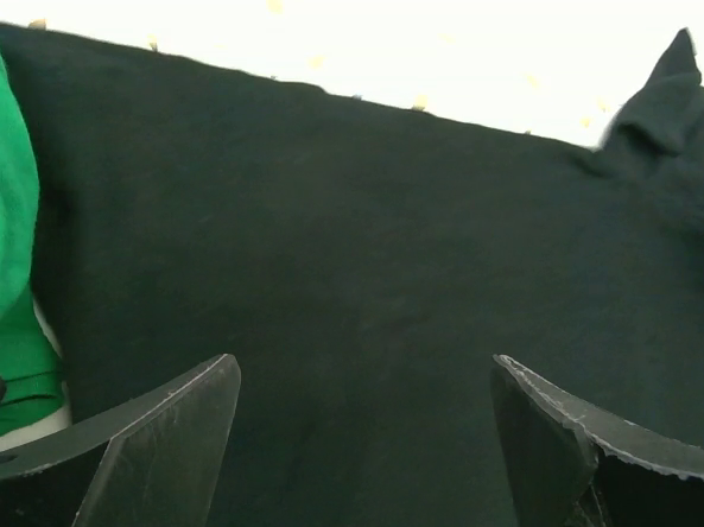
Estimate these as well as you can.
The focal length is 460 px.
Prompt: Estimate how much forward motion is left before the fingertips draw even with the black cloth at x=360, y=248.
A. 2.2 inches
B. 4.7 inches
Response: B. 4.7 inches

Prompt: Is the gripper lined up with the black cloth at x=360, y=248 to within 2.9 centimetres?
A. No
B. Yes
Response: A. No

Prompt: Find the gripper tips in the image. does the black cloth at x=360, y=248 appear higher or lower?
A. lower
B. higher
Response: B. higher

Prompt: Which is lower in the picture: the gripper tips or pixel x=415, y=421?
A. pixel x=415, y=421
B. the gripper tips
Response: A. pixel x=415, y=421

